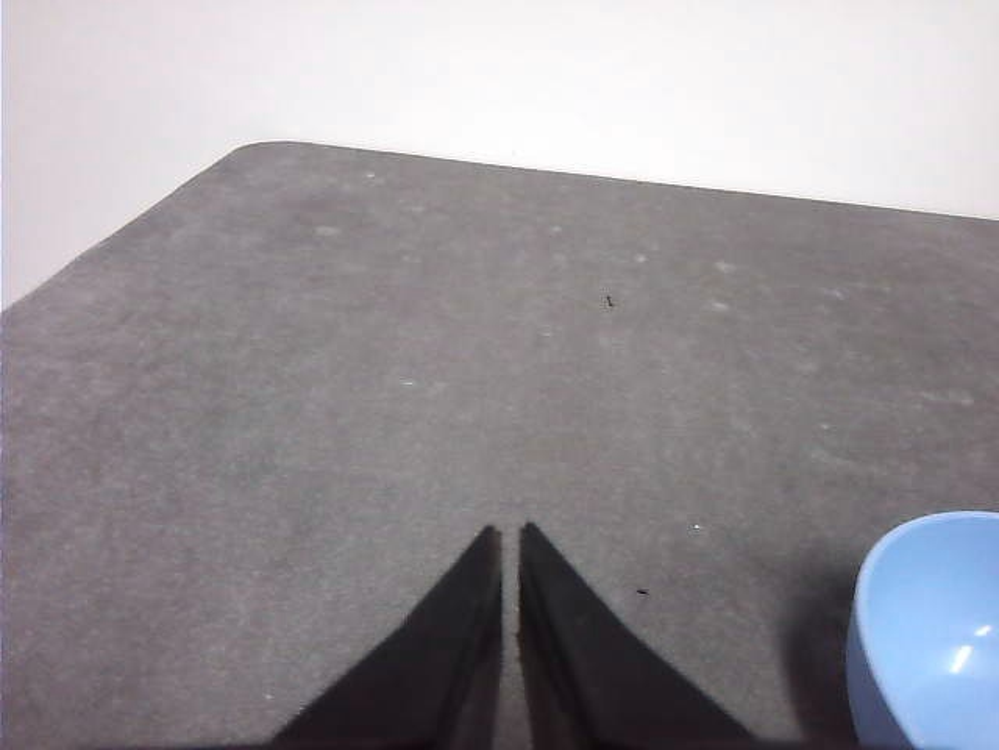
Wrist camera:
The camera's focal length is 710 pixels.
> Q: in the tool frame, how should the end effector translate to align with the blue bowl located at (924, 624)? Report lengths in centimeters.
Right 14.0 centimetres, down 9.4 centimetres.
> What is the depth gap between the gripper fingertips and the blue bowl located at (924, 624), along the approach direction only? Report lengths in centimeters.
9.3 centimetres.
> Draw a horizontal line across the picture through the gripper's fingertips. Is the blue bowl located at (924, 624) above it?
No.
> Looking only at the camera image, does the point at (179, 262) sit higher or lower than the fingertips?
Higher.
